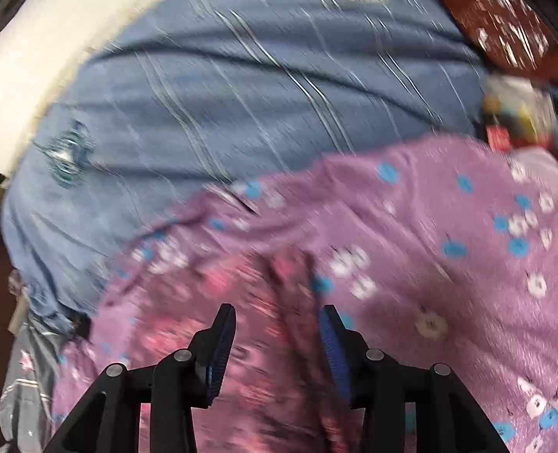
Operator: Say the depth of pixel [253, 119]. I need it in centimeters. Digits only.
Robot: 27.6
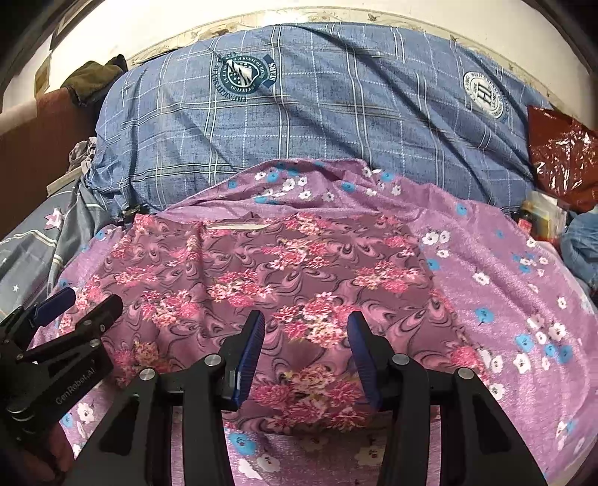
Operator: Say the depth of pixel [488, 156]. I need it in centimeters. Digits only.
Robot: 35.2
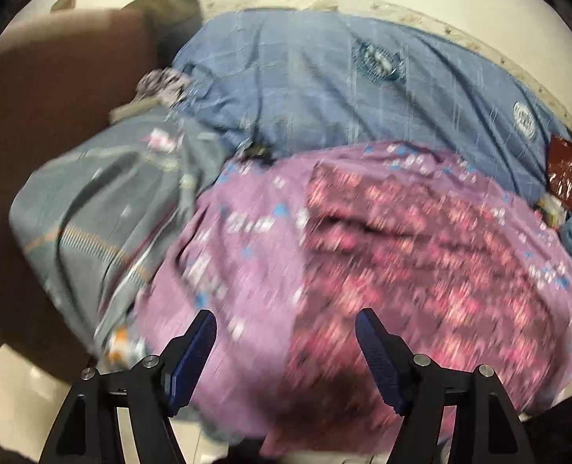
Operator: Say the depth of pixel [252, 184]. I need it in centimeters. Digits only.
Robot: 49.8
